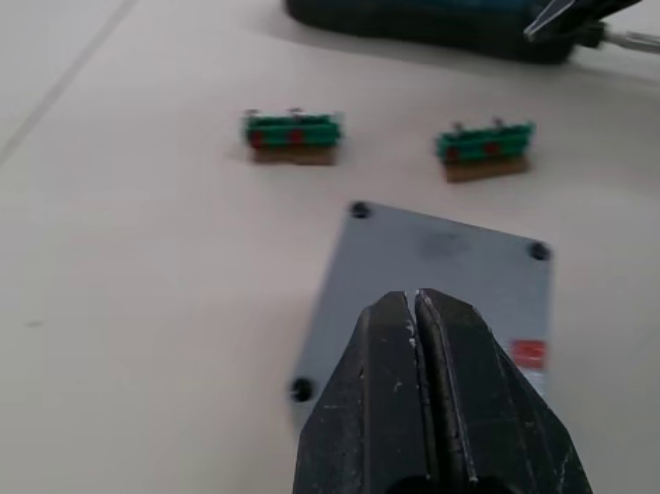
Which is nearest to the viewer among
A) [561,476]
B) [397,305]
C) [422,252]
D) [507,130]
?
[561,476]

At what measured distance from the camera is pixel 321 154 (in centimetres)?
27.1

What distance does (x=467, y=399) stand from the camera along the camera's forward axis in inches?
2.47

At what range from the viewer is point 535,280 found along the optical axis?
0.17m

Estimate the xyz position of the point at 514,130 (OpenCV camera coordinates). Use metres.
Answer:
(0.087, -0.055, 0.256)

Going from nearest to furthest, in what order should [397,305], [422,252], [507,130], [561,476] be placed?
[561,476]
[397,305]
[422,252]
[507,130]

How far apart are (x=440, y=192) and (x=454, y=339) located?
0.20 metres

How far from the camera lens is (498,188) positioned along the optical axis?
0.26 m

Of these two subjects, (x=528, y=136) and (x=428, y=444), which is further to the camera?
(x=528, y=136)

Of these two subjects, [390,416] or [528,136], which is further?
[528,136]

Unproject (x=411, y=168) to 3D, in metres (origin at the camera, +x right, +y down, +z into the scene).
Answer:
(0.040, -0.039, 0.270)

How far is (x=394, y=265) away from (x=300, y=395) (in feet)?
0.16

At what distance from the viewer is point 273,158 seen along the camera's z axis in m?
0.27

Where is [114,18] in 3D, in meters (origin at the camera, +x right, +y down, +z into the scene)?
(-0.131, -0.139, 0.344)

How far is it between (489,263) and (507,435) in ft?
0.39

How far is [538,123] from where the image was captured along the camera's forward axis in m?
0.29

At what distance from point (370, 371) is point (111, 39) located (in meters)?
0.32

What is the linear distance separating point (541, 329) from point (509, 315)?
0.40 inches

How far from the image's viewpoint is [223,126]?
287 millimetres

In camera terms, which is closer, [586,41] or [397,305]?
[397,305]

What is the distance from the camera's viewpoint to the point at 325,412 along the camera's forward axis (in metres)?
0.07

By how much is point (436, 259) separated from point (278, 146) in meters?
0.13

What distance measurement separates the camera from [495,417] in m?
0.06
